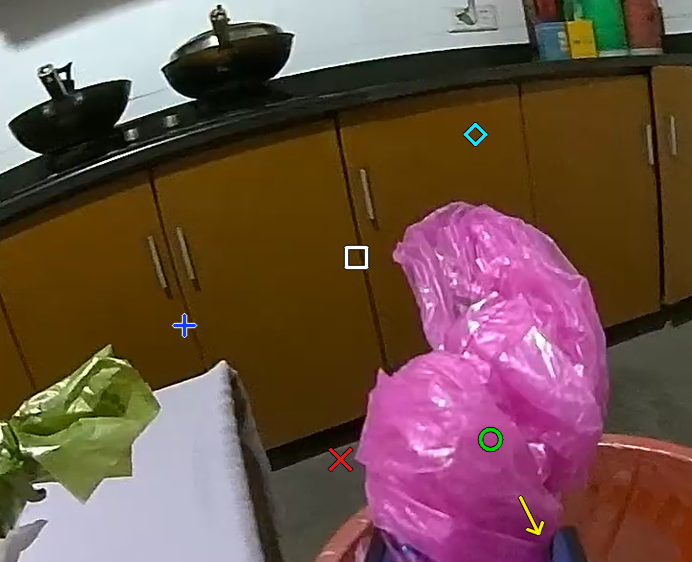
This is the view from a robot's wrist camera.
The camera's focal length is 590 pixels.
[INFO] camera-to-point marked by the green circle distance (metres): 0.10
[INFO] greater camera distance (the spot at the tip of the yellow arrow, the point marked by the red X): point marked by the red X
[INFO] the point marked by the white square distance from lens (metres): 1.23
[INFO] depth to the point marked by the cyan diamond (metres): 1.23
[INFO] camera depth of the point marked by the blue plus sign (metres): 1.17
